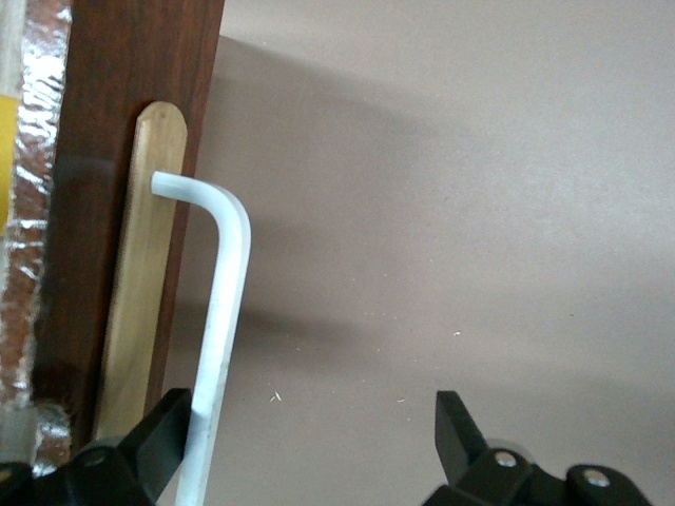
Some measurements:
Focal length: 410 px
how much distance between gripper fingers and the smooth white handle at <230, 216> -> Approx. 87 mm
